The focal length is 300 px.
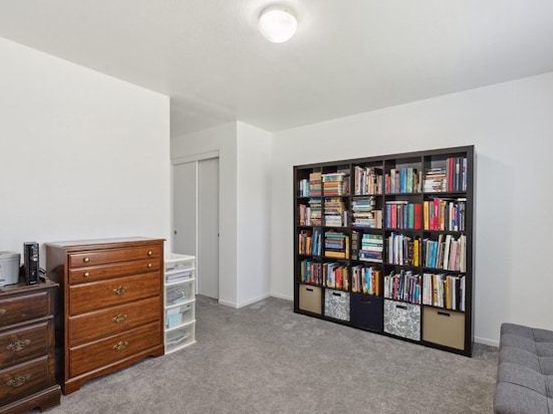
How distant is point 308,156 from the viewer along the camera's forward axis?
13.5 feet

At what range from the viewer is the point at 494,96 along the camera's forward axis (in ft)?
9.16

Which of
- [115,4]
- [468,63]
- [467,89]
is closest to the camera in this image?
[115,4]

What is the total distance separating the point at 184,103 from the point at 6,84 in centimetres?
153

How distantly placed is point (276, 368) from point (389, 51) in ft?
8.54

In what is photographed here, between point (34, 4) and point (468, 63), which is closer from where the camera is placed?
point (34, 4)

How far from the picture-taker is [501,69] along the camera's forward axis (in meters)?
2.49

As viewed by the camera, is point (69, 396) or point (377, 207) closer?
point (69, 396)

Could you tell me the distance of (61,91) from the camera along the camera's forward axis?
2.45m

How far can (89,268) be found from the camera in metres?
2.18

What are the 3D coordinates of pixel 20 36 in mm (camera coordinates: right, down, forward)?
(-1796, -1199, 2141)

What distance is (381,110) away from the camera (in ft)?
11.4

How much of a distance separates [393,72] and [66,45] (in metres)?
2.57

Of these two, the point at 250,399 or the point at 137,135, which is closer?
the point at 250,399

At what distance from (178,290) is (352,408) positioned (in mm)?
1770

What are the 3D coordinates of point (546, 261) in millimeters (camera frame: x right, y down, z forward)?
(2335, 470, 2568)

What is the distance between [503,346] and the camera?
177cm

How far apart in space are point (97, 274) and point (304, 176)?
98.0 inches

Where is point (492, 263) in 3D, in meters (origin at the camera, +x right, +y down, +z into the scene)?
(2.03, 0.53, 2.80)

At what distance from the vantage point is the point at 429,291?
9.15ft

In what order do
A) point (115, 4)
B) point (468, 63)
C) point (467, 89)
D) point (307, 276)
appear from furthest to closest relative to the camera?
point (307, 276)
point (467, 89)
point (468, 63)
point (115, 4)

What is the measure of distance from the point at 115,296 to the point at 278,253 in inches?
95.2

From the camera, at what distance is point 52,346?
6.44 feet
